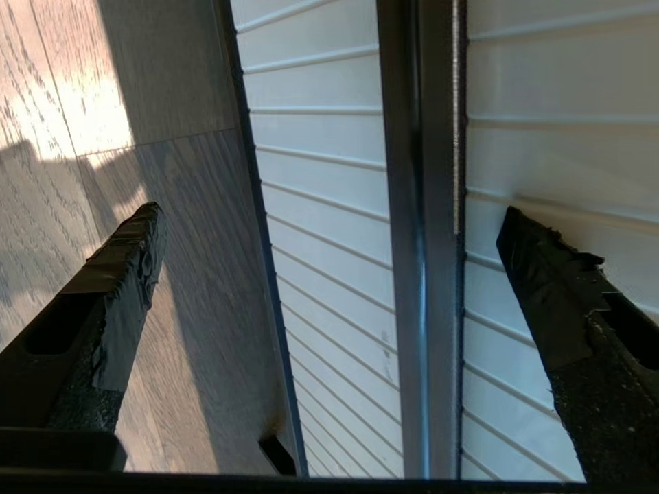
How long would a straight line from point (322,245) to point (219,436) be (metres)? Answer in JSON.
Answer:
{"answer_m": 0.309}
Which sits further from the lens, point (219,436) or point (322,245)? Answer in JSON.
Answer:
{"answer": "point (219,436)"}
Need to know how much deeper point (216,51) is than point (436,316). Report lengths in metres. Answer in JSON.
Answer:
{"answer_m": 0.193}
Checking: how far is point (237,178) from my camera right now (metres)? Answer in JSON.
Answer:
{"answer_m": 0.388}
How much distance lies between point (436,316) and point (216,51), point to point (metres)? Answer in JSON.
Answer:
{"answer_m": 0.296}
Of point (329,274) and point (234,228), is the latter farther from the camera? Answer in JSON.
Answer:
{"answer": true}
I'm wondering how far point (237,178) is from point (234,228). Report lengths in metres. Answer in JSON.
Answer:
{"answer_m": 0.045}
